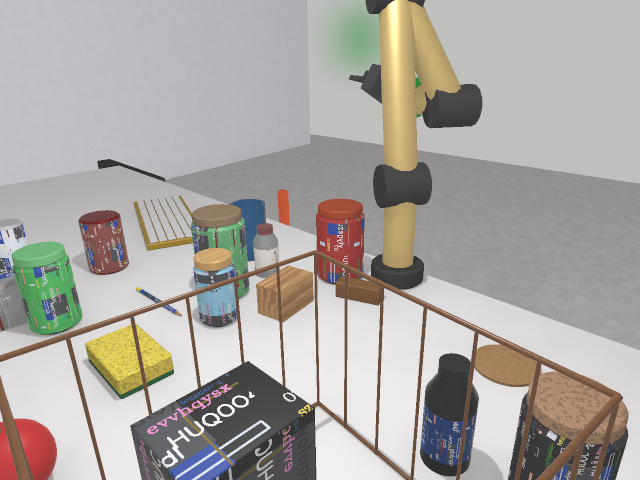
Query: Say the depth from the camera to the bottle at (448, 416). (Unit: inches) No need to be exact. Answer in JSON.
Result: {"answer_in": 17}
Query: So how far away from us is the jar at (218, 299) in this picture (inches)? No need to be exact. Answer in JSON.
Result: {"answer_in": 28}
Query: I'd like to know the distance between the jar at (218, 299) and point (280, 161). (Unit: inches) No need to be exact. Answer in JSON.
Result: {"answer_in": 180}
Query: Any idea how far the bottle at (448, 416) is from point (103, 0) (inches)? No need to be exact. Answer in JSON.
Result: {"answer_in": 167}
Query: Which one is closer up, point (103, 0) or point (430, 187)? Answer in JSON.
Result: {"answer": "point (430, 187)"}
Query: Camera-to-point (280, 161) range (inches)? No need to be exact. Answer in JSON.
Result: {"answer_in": 203}
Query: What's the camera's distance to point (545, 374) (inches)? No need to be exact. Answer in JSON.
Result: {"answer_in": 17}
